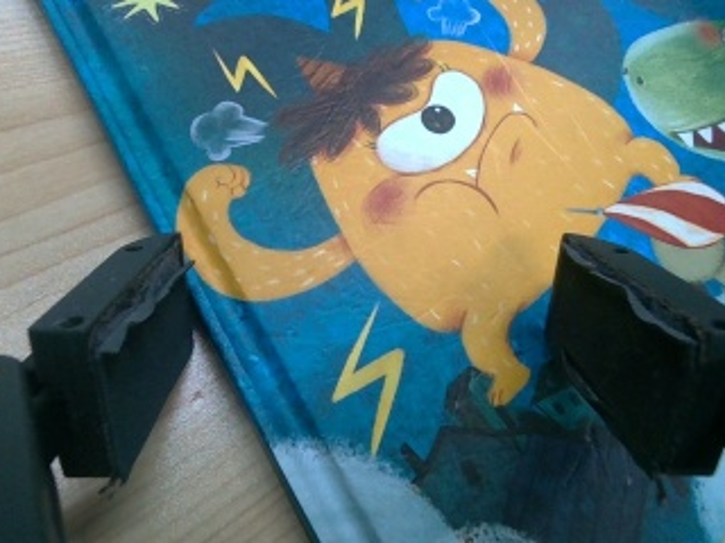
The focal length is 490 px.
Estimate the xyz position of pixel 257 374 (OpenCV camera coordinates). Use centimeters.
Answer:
(-1.8, 1.8, 8.4)

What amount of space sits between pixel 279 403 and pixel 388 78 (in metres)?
0.078

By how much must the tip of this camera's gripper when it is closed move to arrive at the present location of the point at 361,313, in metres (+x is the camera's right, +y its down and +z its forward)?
(-0.005, 0.001, -0.020)

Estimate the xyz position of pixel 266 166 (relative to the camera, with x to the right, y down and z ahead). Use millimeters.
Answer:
(-20, -22, 101)

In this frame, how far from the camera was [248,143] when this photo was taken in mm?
102

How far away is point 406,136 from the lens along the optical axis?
10.9 cm

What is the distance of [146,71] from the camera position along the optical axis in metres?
0.105

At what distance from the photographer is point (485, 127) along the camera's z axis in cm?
11.4

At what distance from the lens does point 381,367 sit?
89 millimetres

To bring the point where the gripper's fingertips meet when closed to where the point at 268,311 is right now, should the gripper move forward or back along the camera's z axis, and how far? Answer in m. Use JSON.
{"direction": "back", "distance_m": 0.023}

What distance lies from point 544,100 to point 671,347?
0.074m

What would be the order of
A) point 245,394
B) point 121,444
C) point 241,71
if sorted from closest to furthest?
point 121,444
point 245,394
point 241,71

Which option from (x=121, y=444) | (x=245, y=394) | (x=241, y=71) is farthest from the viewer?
(x=241, y=71)

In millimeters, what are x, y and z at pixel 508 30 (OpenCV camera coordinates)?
(39, -64, 132)

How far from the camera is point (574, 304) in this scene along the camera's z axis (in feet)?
0.288

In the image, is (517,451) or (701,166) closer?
(517,451)

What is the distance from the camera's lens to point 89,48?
0.117 meters

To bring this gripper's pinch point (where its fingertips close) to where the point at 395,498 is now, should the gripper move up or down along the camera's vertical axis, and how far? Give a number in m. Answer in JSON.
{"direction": "down", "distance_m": 0.031}

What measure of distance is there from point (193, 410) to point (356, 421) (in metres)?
0.031

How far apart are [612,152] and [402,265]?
0.061 metres

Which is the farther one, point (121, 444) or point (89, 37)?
point (89, 37)

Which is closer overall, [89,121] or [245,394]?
[245,394]

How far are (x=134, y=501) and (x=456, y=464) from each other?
0.055 m

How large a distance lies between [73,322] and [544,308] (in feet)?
0.274

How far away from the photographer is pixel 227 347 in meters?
0.085

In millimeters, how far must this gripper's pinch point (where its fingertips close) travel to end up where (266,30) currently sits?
71

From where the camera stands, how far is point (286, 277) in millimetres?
93
